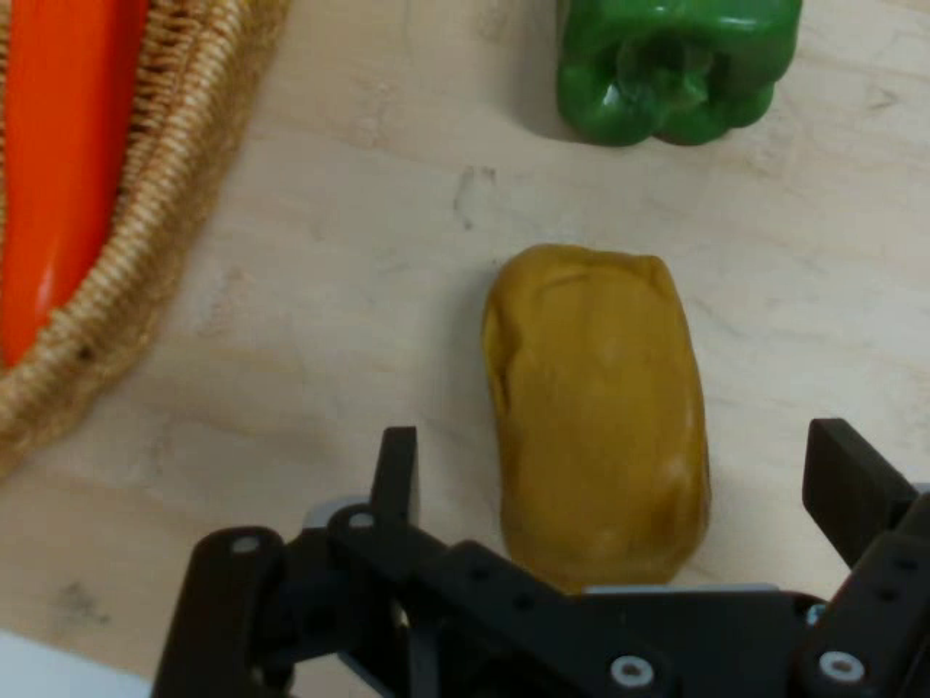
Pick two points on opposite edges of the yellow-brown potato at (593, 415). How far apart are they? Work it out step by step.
Physical size: about 4.9 cm
Edges: (498, 425), (703, 404)
Size in the image = sqrt((703 - 498)^2 + (425 - 404)^2) = 206 px
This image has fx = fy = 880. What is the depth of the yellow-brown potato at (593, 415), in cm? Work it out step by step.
Distance = focal length * physical size / size in the image = 880 * 4.9 / 206 = 20.9 cm
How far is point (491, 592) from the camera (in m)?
0.110
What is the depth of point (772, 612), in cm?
11.3
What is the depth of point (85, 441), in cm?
24.9
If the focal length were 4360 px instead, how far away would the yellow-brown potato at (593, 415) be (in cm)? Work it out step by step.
Distance = focal length * physical size / size in the image = 4360 * 4.9 / 206 = 103.7 cm
